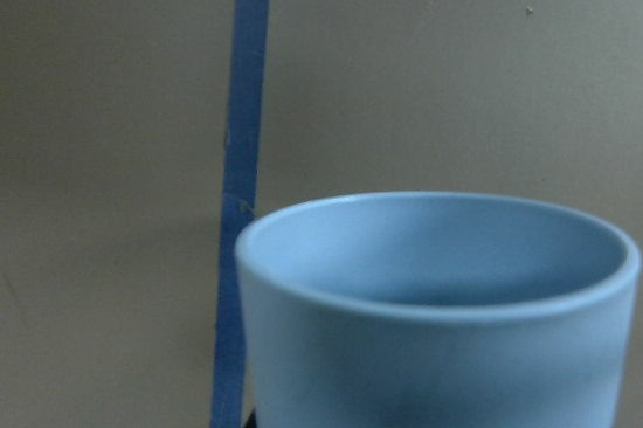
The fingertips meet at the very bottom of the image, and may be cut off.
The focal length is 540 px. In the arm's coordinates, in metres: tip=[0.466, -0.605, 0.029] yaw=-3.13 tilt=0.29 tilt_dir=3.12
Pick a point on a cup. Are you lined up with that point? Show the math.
Cup: at (438, 345)
Going straight down, the gripper lands at: (386, 374)
Error right in the picture ≈ -0.015 m, after correcting for the viewing angle (in raw pixels, the point is right of the landing spot)
Error up in the picture ≈ 0.041 m
Picture right, in the arm's axes = (cos(yaw), sin(yaw)) = (cos(-3.13), sin(-3.13)) = (-1.000, -0.012)
Picture up, in the arm's axes = (-sin(yaw), cos(yaw)) = (0.012, -1.000)
Move = error right × picture right + error up × picture up = -0.015 × (-1.000, -0.012) + 0.041 × (0.012, -1.000) = (0.015, -0.041) m
Target = tip + move = (0.466, -0.605) + (0.015, -0.041) = (0.481, -0.646) m
Distance to move = √(0.015² + (-0.041)²) = 0.044 m
Lined up (within 0.02 m)? 0.044 ≥ 0.02, so no
